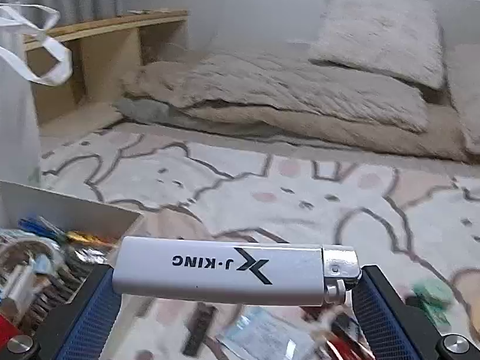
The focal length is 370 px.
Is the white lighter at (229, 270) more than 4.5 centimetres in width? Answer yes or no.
no
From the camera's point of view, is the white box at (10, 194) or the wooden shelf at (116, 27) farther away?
the wooden shelf
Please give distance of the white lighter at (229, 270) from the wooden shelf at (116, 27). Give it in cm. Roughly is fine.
103 centimetres
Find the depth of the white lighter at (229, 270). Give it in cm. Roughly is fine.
11 centimetres
